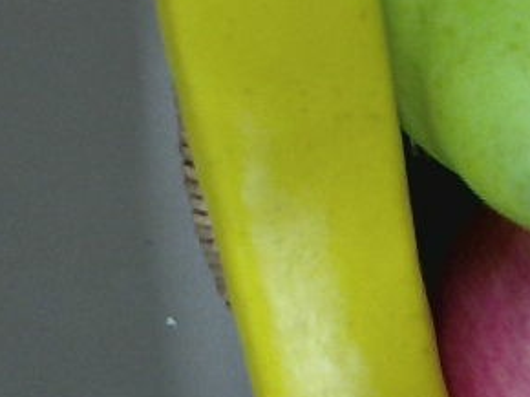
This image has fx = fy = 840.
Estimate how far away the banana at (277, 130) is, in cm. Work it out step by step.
Real span ≈ 3.5 cm
Endpoints: (187, 149), (395, 107)
Apparent span = sqrt((395 - 187)^2 + (149 - 107)^2) = 212 px
Depth = focal length * real span / apparent span = 840 * 3.5 / 212 = 13.9 cm
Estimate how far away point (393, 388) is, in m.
0.150
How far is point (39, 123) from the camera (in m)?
0.221
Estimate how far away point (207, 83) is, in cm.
13.1
